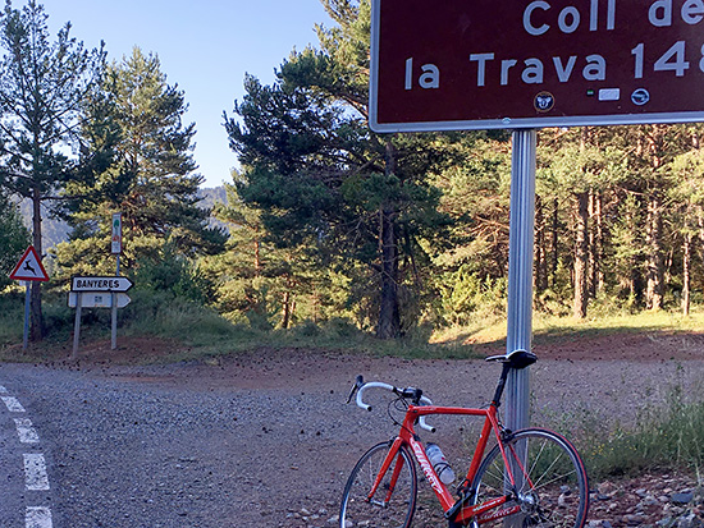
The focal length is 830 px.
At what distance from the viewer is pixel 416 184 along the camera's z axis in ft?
69.4

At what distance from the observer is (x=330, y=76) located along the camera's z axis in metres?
21.6

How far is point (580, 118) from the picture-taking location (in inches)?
156

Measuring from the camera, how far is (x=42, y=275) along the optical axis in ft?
67.5

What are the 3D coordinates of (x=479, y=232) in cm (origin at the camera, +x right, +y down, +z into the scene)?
(544, -135, 3699)

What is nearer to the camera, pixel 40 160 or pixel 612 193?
pixel 40 160

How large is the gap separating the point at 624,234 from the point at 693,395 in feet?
108

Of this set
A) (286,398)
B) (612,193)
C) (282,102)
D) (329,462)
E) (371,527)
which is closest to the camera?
(371,527)

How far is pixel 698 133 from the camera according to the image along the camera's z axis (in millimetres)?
35303

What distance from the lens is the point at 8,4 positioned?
25.9m

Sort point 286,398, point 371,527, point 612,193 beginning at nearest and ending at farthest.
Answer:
point 371,527, point 286,398, point 612,193

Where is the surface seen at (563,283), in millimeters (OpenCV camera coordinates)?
(11020, 1079, 45122)

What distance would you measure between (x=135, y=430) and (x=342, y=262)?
16082 mm

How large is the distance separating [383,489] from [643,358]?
47.3 feet

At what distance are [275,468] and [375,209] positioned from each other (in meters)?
14.9

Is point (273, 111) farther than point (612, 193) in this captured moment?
No

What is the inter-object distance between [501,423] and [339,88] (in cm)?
1891

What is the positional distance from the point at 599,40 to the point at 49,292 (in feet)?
119

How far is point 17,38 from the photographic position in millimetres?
25622

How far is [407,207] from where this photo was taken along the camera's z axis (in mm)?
21997

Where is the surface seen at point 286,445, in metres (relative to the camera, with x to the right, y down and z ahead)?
(-0.64, 1.77, 7.91)

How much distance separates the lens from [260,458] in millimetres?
7246

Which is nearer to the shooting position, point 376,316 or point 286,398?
point 286,398
